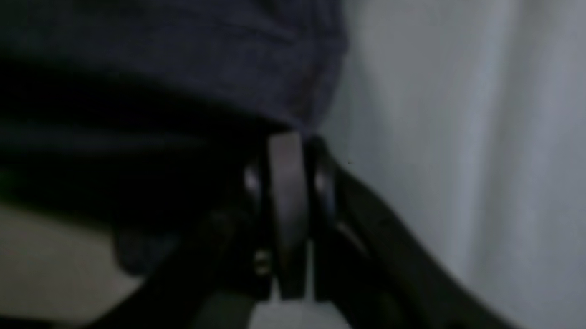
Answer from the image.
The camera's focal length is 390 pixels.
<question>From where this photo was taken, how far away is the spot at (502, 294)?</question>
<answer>185 mm.</answer>
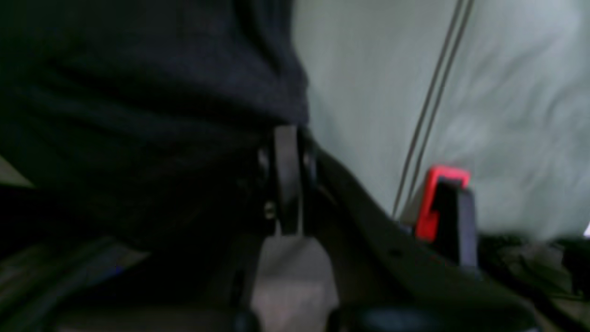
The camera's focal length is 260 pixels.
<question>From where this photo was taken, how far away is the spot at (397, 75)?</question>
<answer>186 mm.</answer>
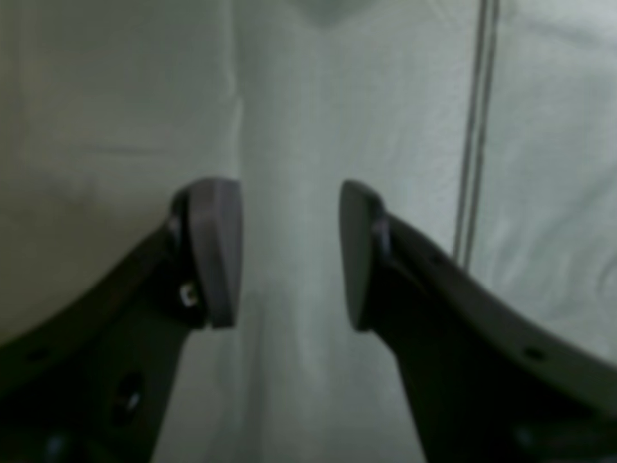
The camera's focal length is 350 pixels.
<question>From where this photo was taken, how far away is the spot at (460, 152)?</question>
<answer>207 mm.</answer>
